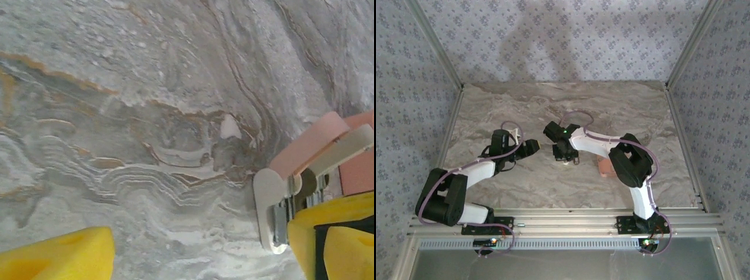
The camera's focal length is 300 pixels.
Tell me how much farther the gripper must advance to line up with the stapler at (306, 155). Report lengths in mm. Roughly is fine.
97 millimetres
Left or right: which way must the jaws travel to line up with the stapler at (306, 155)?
Right
